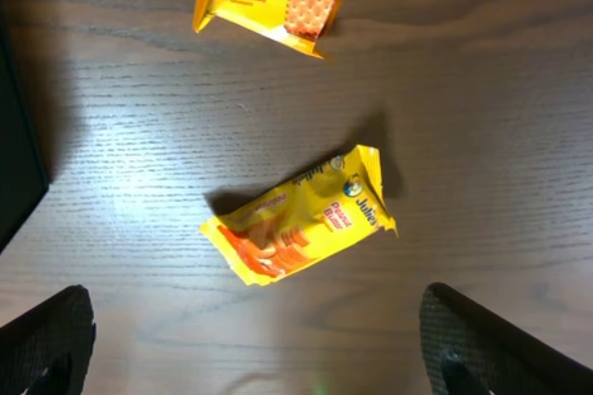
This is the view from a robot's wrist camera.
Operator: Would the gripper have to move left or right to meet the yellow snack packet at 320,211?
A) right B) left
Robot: A
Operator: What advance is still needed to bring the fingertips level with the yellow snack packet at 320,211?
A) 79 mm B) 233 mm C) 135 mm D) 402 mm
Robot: C
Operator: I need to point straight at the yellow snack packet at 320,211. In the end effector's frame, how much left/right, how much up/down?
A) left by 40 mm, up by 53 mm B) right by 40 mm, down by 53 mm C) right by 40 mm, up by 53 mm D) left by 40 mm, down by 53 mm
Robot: B
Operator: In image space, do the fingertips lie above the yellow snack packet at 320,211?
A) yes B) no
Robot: B
